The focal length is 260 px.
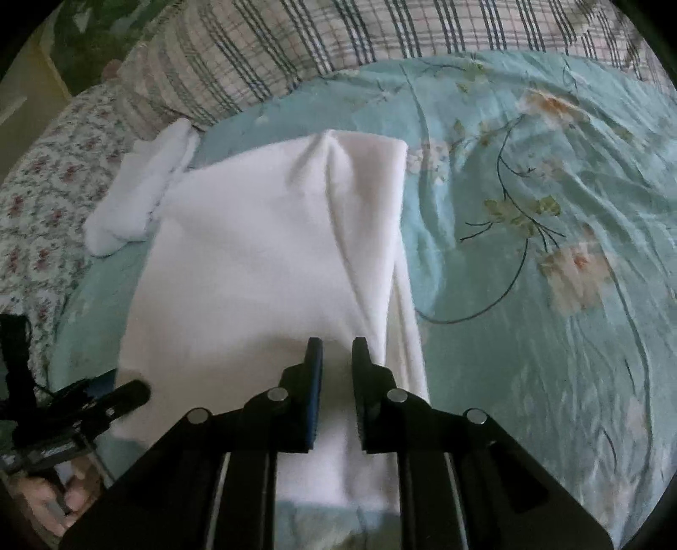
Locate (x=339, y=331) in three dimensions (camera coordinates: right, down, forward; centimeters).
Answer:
(0.2, 2.6, 13.2)

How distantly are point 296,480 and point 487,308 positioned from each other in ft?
0.439

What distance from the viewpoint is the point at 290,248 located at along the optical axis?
16.1 centimetres

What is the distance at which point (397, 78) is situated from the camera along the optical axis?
0.292m

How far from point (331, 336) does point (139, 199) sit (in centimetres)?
49.8

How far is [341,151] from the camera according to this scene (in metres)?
0.183

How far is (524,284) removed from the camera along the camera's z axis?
0.402ft

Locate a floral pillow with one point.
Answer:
(46, 181)

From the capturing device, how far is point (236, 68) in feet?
1.147

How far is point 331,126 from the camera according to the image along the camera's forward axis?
30.6 centimetres

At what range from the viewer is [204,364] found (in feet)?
0.451

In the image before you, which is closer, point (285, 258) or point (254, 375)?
point (254, 375)

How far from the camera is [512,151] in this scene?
183mm

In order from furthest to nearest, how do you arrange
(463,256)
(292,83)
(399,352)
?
1. (292,83)
2. (463,256)
3. (399,352)

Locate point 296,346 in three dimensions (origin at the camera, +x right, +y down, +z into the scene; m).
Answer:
(-0.020, 0.035, 0.133)

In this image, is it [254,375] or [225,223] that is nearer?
[254,375]

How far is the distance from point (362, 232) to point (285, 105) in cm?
37.7

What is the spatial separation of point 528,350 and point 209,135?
0.633 meters

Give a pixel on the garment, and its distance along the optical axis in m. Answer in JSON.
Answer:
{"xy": [262, 262], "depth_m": 0.162}
